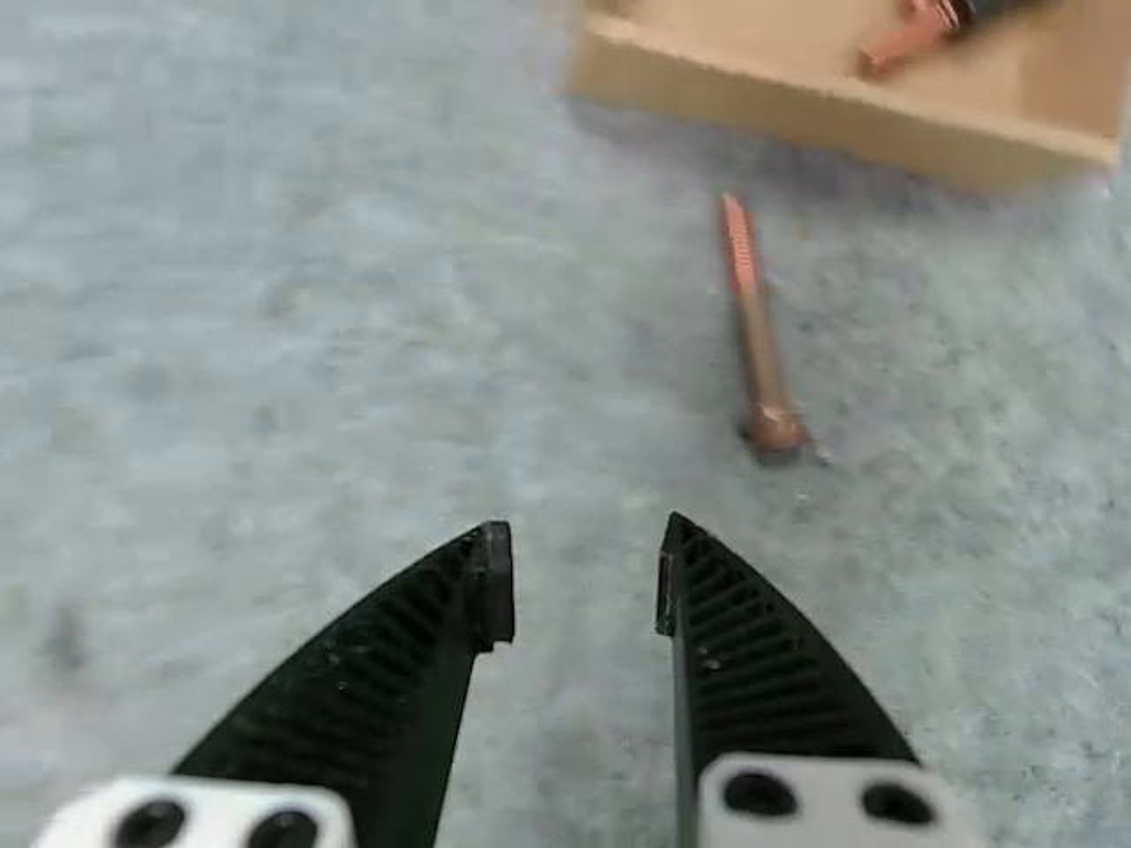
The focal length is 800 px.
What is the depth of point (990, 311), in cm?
24.8
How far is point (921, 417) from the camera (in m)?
0.243
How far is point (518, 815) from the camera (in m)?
0.225
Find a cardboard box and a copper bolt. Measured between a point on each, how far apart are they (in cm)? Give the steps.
Cardboard box: pixel (937, 119), depth ~ 21.4 cm
Copper bolt: pixel (774, 431), depth ~ 23.3 cm
Gap in the image plane ~ 9.1 cm
Depth gap = 23.3 - 21.4 = 1.9 cm
Total distance = sqrt(gap in the image plane**2 + depth gap**2) = sqrt(9.1**2 + 1.9**2) = 9.3 cm
